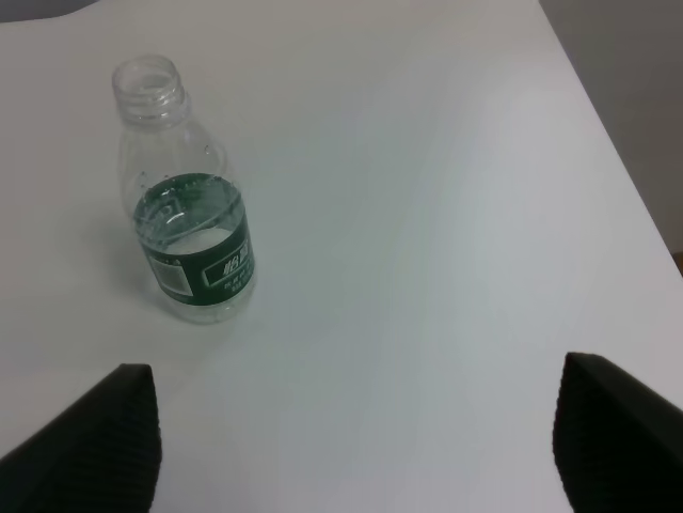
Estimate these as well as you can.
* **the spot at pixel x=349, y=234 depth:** 430 mm.
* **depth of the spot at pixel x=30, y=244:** 430 mm.
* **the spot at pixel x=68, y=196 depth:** 455 mm.
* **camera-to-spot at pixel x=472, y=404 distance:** 355 mm.
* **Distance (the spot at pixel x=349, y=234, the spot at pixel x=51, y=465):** 353 mm.
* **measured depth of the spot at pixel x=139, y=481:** 108 mm.
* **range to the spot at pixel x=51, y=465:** 82 mm.
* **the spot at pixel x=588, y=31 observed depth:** 734 mm.
